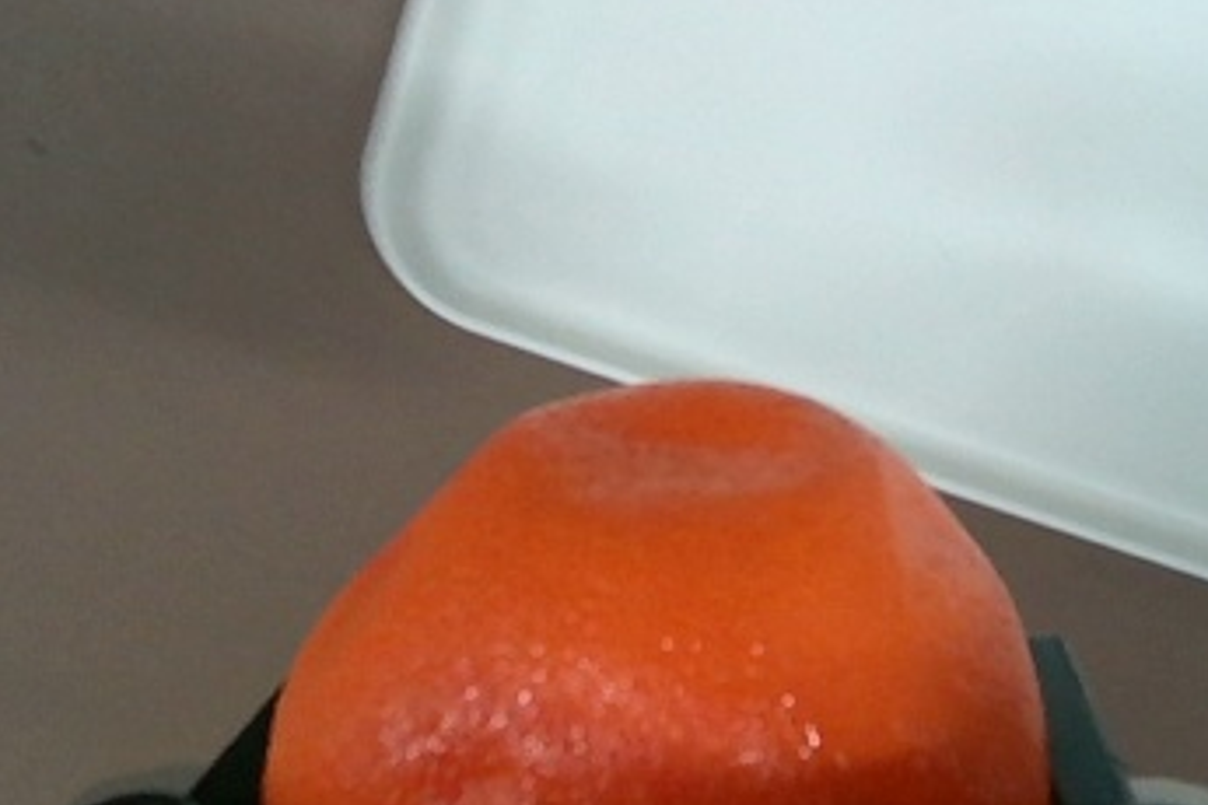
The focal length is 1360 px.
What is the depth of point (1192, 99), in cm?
31.4
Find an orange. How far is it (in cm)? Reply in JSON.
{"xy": [656, 747], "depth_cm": 11.0}
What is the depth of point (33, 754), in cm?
37.5
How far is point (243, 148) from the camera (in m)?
0.328
